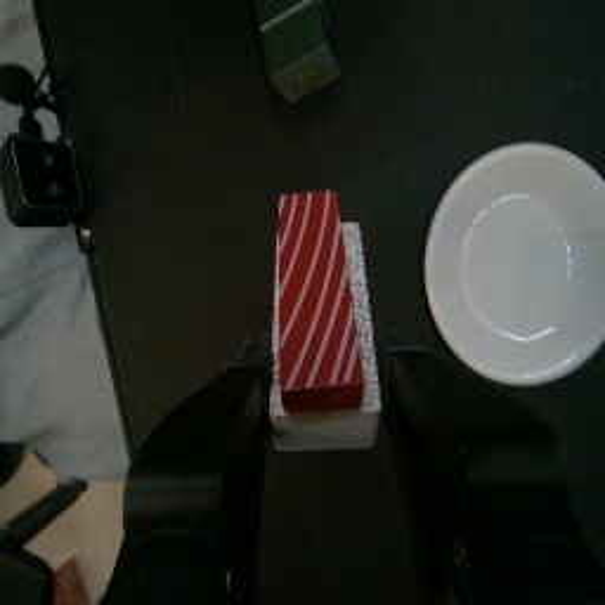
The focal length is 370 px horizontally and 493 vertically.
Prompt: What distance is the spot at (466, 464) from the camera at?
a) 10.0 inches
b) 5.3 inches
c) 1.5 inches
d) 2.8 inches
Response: d) 2.8 inches

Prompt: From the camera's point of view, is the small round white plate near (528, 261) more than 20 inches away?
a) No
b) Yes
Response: a) No

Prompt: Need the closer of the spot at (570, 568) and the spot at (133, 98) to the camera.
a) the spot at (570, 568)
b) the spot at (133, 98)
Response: a) the spot at (570, 568)

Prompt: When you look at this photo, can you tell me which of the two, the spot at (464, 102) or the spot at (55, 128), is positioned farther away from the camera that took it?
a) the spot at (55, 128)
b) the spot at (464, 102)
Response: a) the spot at (55, 128)

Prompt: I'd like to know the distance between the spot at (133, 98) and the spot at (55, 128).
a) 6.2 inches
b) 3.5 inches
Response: b) 3.5 inches

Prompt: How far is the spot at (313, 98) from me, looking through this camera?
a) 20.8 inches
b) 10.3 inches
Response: b) 10.3 inches

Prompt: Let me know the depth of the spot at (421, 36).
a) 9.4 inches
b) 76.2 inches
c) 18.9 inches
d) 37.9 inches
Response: a) 9.4 inches

